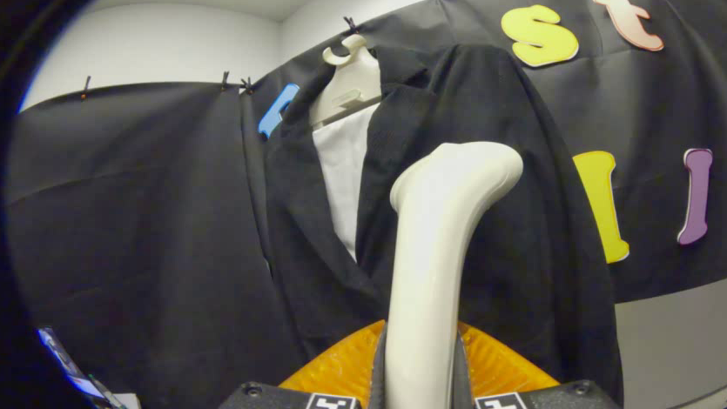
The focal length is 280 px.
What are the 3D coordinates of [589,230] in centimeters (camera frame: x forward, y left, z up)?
(19.3, -20.1, -2.7)

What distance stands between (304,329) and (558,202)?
0.36 m

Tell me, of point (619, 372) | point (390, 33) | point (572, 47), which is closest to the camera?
point (619, 372)

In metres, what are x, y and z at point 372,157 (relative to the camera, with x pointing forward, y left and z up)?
(0.291, -0.008, 0.056)

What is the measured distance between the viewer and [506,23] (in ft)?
1.87

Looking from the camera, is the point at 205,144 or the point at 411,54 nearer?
the point at 411,54

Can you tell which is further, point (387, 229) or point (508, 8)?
point (508, 8)

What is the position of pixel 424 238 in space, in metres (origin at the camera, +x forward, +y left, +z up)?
(0.128, -0.028, -0.018)

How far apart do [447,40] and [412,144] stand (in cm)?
68.3

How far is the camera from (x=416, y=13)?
738 mm

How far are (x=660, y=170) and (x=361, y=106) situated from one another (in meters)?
0.71

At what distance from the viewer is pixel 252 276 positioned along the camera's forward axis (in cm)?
92.1

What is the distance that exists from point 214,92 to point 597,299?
1333 mm

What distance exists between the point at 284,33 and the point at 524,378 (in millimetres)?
2528

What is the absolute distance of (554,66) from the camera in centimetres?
51.6

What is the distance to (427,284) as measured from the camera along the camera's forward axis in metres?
0.12

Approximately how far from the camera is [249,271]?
3.010 feet

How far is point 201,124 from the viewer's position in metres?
0.90

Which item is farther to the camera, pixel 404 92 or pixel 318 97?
pixel 318 97

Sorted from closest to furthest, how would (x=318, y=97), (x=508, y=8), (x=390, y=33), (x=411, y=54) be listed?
(x=411, y=54) → (x=318, y=97) → (x=508, y=8) → (x=390, y=33)

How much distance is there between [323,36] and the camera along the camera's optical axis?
1.53 metres

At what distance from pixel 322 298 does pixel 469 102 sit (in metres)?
0.31

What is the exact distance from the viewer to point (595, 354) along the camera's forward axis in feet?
0.55
